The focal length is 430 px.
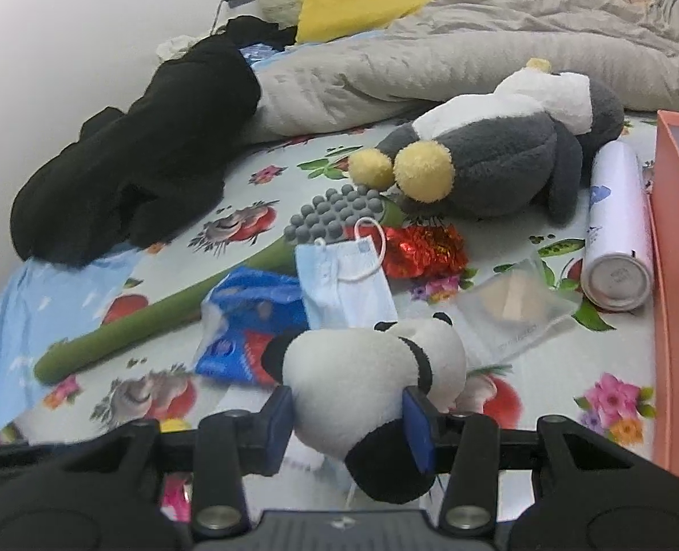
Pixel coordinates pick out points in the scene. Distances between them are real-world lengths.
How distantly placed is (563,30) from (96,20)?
1.661 meters

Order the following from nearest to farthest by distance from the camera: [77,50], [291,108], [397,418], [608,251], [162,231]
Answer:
[397,418] < [608,251] < [162,231] < [291,108] < [77,50]

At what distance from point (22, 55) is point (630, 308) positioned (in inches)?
67.54

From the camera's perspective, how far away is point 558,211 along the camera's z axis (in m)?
0.368

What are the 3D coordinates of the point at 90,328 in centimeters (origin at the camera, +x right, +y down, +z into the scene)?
(-31.0, 6.3, 45.9)

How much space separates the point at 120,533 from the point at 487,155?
33.2 centimetres

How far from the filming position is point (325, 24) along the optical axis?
147.1 cm

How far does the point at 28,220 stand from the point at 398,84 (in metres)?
0.704

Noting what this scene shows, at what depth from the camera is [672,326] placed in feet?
0.686

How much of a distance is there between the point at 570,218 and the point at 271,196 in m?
0.371

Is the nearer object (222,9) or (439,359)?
(439,359)

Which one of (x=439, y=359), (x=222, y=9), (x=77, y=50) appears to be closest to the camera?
(x=439, y=359)

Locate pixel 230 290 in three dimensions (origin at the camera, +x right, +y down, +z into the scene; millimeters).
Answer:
(-88, 12, 338)

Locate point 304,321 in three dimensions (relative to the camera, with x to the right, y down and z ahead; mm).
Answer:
(-26, 35, 318)

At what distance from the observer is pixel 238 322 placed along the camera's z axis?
345mm

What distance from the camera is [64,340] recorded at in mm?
443

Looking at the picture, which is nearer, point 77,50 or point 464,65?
point 464,65

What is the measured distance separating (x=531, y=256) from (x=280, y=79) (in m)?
0.617

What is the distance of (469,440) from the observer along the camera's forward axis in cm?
8.1

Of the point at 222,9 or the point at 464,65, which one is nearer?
the point at 464,65

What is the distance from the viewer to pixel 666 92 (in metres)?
0.447

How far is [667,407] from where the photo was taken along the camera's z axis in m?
0.183

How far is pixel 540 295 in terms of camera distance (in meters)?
0.295
